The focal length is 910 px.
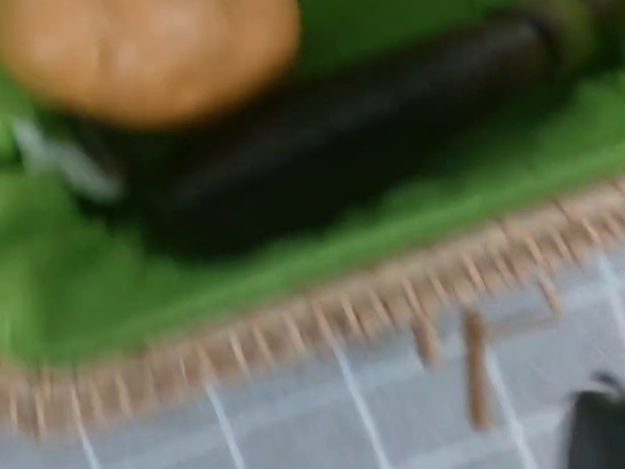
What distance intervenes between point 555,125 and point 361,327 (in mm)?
91

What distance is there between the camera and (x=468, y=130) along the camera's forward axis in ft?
0.850

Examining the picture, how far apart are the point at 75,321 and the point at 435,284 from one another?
0.087 meters

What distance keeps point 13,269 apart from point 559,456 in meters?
0.204

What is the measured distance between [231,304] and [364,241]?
34 mm

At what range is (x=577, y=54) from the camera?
0.258 metres

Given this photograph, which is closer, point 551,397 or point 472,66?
point 472,66

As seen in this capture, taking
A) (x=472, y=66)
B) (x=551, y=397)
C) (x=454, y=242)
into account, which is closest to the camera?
(x=454, y=242)

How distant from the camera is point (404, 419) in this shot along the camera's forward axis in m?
0.329

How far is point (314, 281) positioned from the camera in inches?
8.05

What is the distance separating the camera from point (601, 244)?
0.192 meters

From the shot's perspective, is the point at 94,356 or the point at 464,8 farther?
the point at 464,8

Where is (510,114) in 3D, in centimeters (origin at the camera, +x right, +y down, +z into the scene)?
(5.7, -3.4, 26.0)

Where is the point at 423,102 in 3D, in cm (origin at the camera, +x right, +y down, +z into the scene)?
(3.1, -3.7, 25.6)

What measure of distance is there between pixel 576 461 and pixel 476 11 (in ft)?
0.690

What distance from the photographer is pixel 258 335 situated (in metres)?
0.197

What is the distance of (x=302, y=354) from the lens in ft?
0.648

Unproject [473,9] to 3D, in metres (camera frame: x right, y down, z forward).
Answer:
(0.052, -0.073, 0.295)

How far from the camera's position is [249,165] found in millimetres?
257

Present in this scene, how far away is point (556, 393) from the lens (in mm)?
328

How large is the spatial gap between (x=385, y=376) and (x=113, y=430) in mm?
101

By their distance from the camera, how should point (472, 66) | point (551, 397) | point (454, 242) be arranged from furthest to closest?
1. point (551, 397)
2. point (472, 66)
3. point (454, 242)
